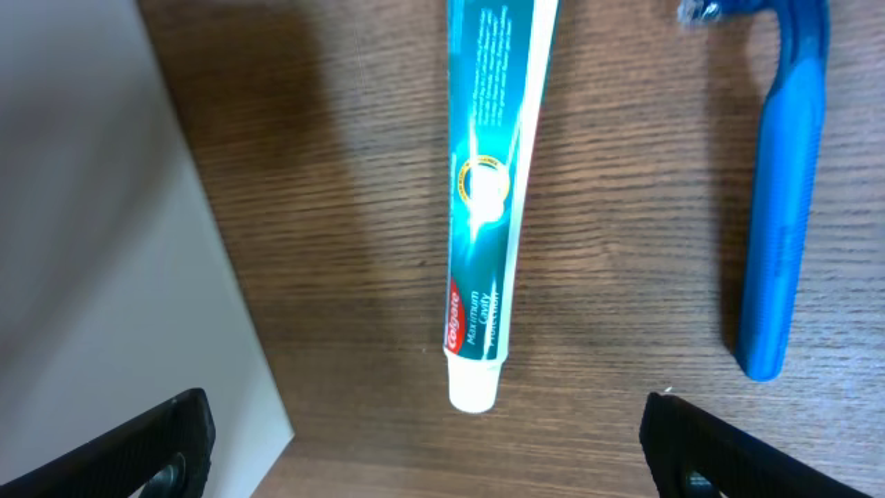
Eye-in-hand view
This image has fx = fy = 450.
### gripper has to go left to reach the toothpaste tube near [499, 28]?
No

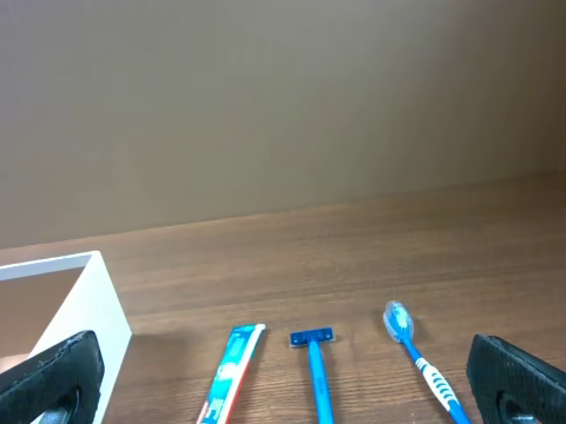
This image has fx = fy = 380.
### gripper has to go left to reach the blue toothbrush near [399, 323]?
No

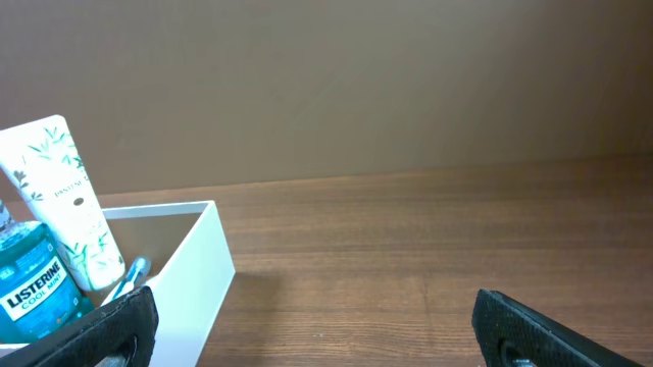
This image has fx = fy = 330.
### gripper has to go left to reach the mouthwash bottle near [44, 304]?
Yes

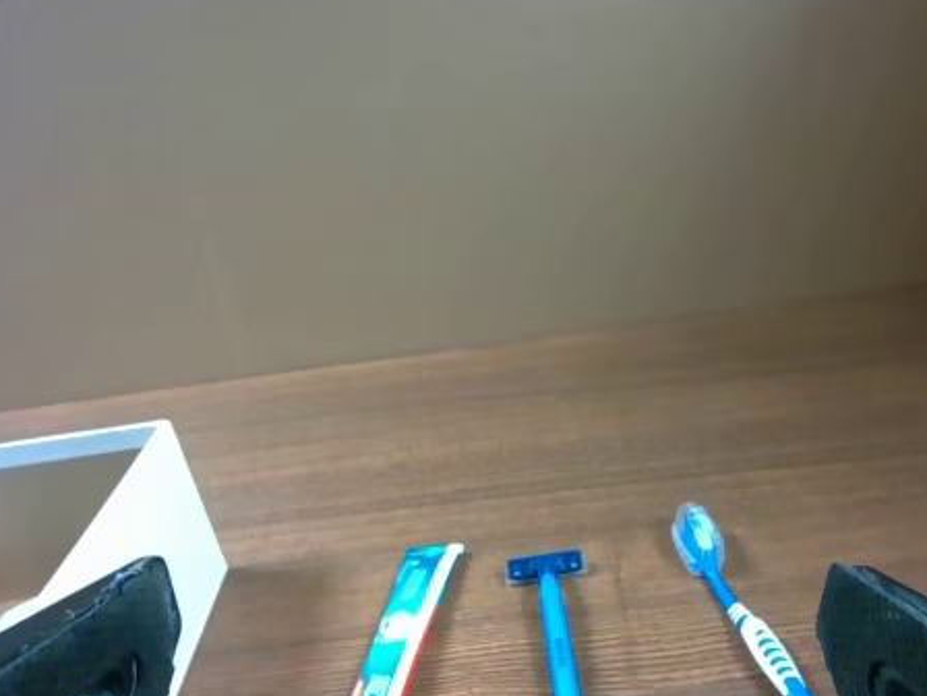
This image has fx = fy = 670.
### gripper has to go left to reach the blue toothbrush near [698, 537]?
No

